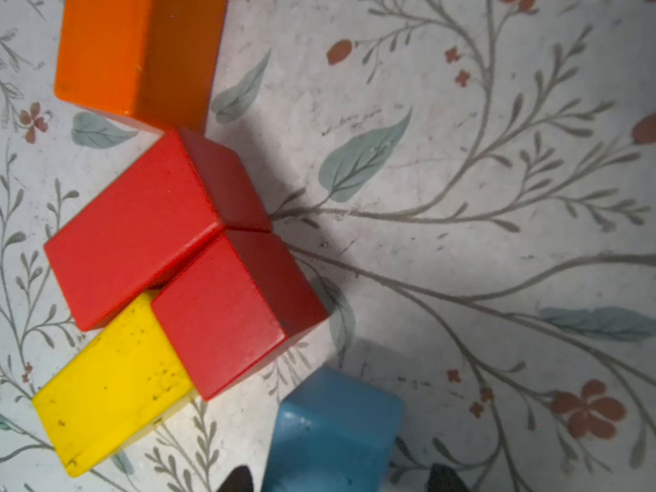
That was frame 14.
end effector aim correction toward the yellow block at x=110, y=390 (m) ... 0.067 left and 0.015 up
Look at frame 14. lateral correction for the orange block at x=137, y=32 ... left
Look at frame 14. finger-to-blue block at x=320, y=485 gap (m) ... 0.012
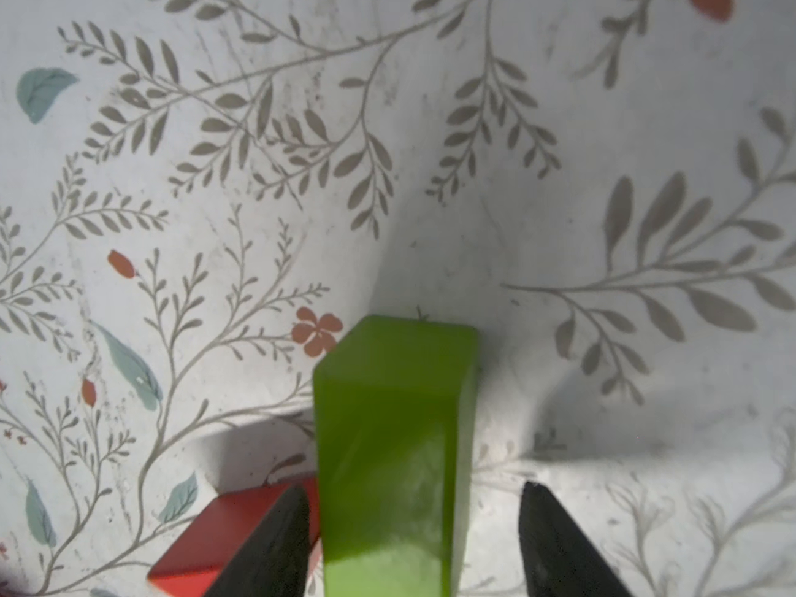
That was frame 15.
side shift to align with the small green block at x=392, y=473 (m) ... 0.006 left
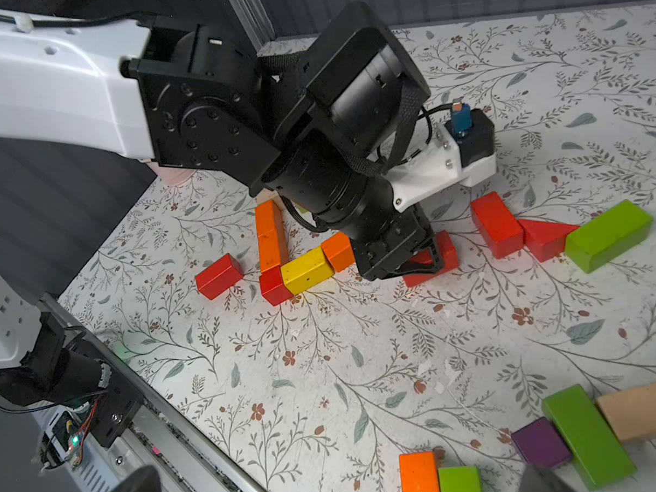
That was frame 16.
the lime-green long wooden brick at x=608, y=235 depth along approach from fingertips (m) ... 0.247
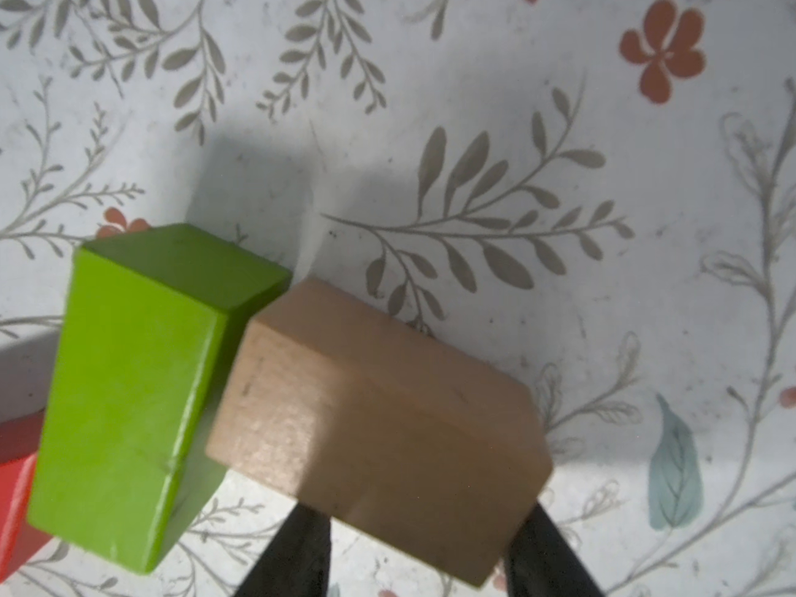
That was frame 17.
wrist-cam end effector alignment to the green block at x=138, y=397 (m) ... 0.054 left and 0.034 up
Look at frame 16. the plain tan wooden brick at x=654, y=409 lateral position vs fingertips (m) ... 0.215 right
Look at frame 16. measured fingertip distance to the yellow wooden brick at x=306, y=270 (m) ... 0.357
